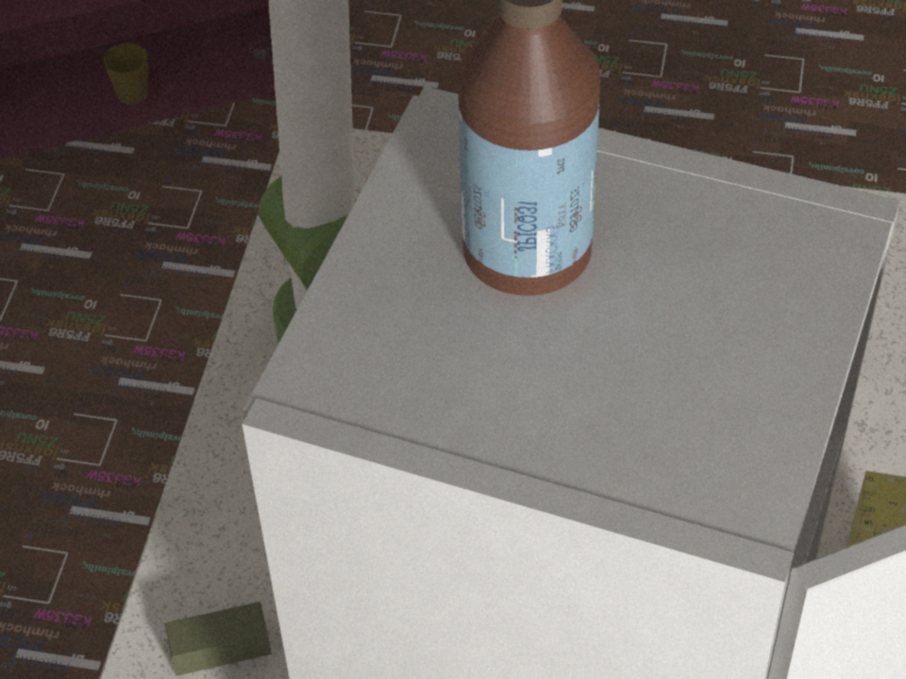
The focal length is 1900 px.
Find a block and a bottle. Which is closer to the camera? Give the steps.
Block: at (218, 638), depth ≈ 147.5 cm
Bottle: at (528, 149), depth ≈ 90.6 cm
Depths: 90.6 < 147.5
Closer to the camera: bottle
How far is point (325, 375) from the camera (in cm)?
96.0
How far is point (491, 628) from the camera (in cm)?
100.9
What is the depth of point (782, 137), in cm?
316.5
